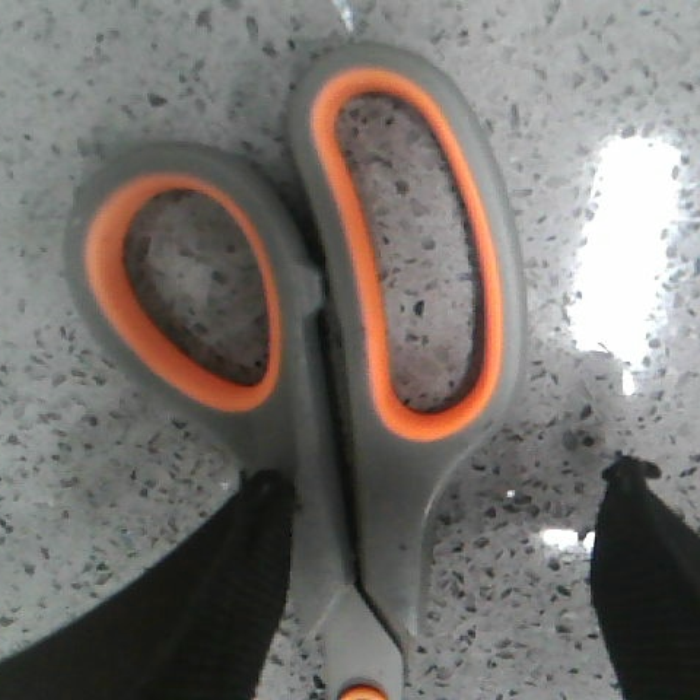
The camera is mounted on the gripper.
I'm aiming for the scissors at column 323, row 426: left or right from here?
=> left
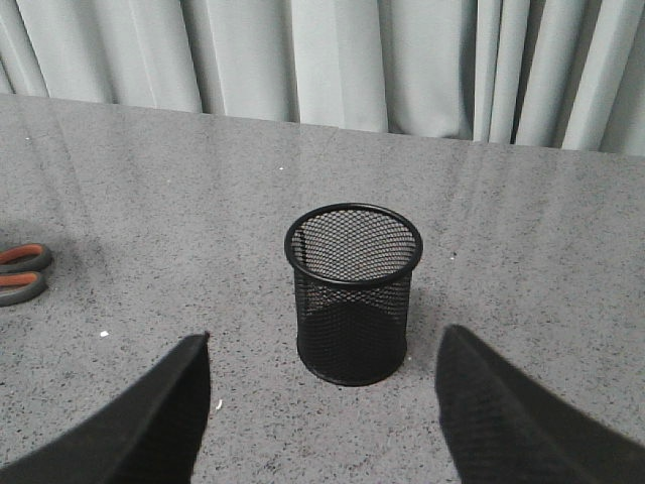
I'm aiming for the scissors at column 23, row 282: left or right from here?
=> left
